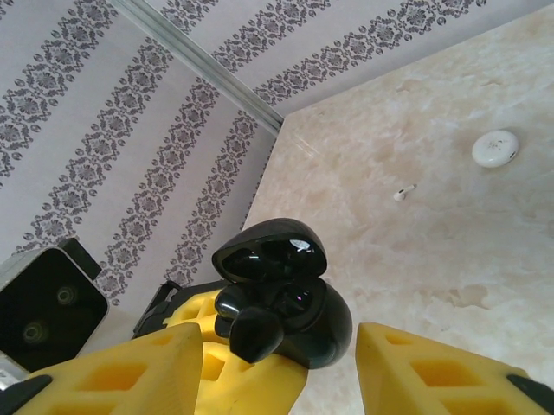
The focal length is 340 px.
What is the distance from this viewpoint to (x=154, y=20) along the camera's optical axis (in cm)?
74.4

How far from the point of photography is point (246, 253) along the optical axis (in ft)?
0.401

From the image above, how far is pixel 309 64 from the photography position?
0.739 metres

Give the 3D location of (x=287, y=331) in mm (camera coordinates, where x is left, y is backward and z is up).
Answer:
(-3, -110, -39)

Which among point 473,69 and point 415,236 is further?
point 473,69

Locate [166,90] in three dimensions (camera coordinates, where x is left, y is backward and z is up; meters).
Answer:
(0.253, -0.775, 0.277)

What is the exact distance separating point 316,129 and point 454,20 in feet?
1.055

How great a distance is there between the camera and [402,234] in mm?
472

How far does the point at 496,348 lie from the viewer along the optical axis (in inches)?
13.09

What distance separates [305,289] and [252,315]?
0.073 ft

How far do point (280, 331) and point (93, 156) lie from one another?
2.270ft

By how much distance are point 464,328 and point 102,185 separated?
0.661 m

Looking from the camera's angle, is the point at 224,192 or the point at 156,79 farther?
the point at 224,192

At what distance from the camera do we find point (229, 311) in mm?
119

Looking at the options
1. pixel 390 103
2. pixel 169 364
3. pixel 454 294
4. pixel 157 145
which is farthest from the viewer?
pixel 157 145

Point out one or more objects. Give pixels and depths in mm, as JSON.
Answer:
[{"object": "white earbud", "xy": [400, 194], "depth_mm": 498}, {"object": "beige marble table", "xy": [433, 251], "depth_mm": 428}]

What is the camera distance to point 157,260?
2.429ft

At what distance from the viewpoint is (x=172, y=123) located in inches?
30.78
